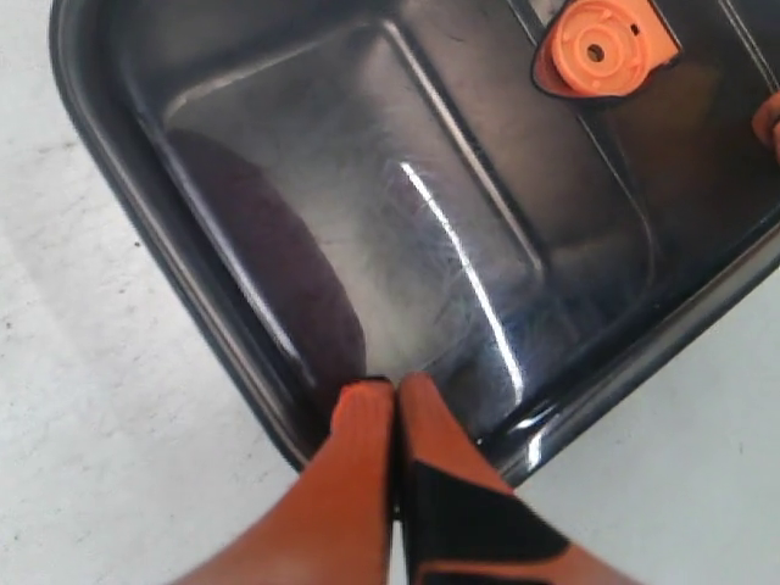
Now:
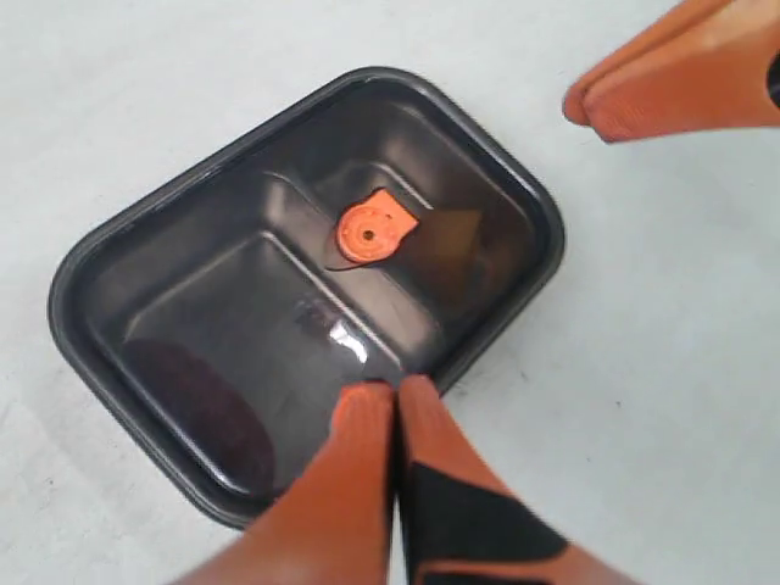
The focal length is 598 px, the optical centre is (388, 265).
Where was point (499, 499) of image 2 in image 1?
on the gripper
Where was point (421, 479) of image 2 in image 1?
on the gripper
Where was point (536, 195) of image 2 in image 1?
out of view
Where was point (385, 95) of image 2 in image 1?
out of view
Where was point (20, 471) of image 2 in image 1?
out of view
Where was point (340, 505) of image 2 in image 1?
on the gripper
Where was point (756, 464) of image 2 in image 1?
out of view
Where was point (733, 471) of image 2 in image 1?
out of view
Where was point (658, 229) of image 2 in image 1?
out of view
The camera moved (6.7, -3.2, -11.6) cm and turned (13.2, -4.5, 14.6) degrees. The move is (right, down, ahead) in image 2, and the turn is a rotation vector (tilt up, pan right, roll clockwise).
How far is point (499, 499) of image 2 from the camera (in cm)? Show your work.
Same point in image 1: it moves with the camera, so can't triangulate
Estimated depth ≈ 7.6 cm
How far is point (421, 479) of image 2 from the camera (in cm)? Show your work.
Same point in image 1: it moves with the camera, so can't triangulate
Estimated depth ≈ 8.1 cm
